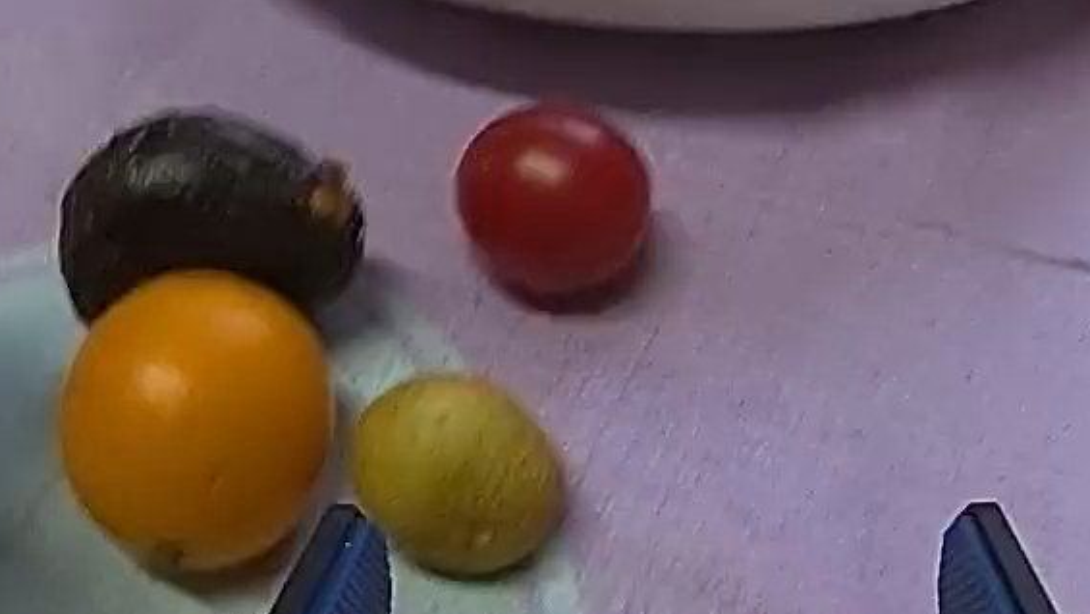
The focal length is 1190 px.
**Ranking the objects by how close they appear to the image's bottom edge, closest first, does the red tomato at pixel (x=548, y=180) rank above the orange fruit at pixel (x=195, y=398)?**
No.

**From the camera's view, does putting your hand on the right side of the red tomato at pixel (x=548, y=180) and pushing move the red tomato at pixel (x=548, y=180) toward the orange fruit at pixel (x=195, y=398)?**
Yes.

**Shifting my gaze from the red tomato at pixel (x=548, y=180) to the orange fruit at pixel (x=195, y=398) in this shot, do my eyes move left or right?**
Left.

